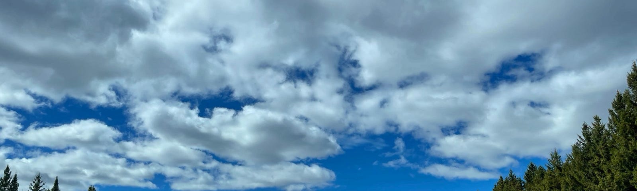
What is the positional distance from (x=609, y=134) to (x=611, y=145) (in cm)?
165

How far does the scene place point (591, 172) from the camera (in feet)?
163

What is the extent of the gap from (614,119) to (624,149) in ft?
13.9

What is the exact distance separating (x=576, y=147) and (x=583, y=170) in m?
3.43

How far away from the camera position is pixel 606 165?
44.2m

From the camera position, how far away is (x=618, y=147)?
134ft

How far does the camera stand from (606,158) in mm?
46875

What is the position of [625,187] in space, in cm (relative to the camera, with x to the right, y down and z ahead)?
(3086, 923, 4147)

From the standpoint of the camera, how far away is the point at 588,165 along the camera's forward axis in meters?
50.8

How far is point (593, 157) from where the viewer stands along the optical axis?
48656mm

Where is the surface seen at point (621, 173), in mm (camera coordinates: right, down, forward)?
(29809, 7692, 40531)

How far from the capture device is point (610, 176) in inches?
1694

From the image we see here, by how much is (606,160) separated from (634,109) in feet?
29.6

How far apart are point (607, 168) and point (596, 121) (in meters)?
7.53

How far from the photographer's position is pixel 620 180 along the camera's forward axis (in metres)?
41.5

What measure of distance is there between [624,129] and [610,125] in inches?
210

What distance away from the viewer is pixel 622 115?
3959 cm

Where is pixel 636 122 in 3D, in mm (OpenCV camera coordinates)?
(29702, 2514, 38562)

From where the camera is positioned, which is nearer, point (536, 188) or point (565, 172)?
point (565, 172)
